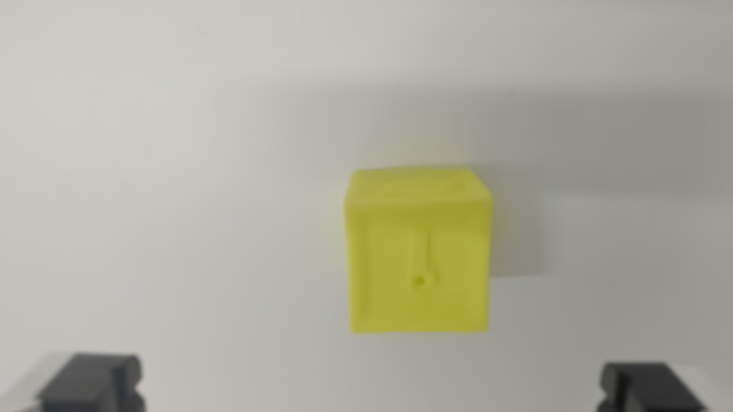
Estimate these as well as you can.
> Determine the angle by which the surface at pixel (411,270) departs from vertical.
86 degrees
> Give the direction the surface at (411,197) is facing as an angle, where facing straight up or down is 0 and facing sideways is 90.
85 degrees
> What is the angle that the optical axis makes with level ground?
75 degrees
